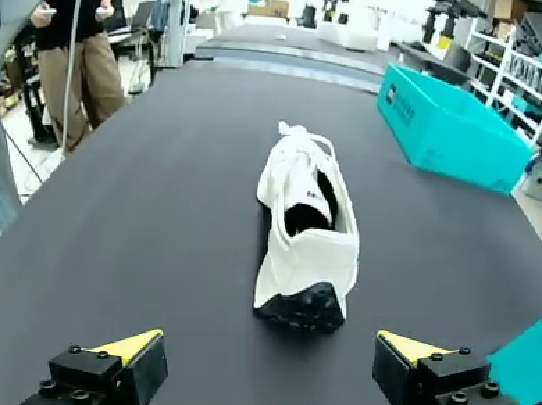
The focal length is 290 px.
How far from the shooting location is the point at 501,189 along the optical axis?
0.53 metres

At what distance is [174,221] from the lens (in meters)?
0.35

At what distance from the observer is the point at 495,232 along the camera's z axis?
42.3 centimetres

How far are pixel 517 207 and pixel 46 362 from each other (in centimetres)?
88.0

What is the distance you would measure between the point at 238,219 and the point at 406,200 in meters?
0.28

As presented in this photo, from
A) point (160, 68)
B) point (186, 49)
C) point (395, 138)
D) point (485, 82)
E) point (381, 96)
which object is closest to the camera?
point (395, 138)

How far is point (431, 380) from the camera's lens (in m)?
0.06

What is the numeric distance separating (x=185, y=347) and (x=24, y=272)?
0.23 m

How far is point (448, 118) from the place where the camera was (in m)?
0.46

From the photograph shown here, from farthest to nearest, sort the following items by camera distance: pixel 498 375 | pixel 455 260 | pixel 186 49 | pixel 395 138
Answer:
pixel 186 49 > pixel 395 138 > pixel 455 260 > pixel 498 375

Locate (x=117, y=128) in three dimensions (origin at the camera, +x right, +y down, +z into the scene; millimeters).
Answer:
(-314, -160, 532)

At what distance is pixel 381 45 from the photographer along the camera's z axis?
7.168 ft

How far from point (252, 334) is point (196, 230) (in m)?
0.15

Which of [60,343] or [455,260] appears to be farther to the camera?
[455,260]

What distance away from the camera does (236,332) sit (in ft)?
0.83

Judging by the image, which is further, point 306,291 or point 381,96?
point 381,96

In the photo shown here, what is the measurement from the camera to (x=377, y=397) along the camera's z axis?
209mm

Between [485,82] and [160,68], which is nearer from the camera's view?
[160,68]

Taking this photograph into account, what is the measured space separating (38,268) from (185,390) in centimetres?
23.5

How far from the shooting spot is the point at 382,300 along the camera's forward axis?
29.6 centimetres

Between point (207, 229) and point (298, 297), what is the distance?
0.16 meters

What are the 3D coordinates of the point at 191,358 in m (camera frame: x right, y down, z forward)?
(-0.072, 0.137, 0.226)

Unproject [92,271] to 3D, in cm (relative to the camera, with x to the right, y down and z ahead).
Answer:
(-20.1, 7.3, 27.8)
